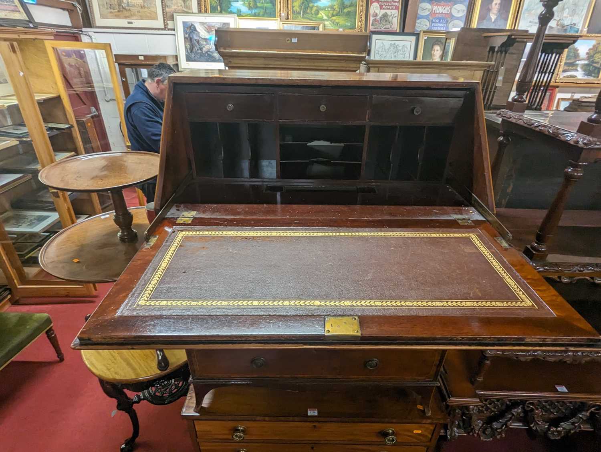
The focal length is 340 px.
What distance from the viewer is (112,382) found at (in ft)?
5.03

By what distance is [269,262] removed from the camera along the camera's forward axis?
1067 mm

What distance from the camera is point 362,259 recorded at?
3.59 feet

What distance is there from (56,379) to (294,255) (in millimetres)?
1988

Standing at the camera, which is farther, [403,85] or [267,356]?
[403,85]

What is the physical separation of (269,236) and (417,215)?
23.8 inches

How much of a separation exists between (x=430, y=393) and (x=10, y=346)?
2171 millimetres

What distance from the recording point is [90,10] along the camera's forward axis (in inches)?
152

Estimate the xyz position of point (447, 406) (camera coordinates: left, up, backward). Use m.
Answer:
(-0.56, -0.69, -1.29)

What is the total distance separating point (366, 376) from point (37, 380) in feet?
7.01

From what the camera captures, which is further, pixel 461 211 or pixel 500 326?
pixel 461 211

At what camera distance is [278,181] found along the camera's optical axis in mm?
1601

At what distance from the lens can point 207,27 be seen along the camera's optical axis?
12.8 feet

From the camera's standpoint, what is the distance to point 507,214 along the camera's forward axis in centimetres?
194

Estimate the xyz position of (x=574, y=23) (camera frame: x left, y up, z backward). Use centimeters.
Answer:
(-344, 255, -423)

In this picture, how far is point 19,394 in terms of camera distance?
79.1 inches

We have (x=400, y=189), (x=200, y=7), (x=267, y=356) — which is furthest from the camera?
(x=200, y=7)

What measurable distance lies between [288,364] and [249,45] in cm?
223

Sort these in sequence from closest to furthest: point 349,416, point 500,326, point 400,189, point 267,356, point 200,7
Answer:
point 500,326
point 267,356
point 349,416
point 400,189
point 200,7

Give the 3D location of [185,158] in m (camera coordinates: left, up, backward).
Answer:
(0.51, 0.30, -1.50)

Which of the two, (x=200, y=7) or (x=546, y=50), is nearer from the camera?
(x=546, y=50)

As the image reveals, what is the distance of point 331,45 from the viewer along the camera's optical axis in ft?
8.10

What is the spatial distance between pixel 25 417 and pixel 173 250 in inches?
65.8
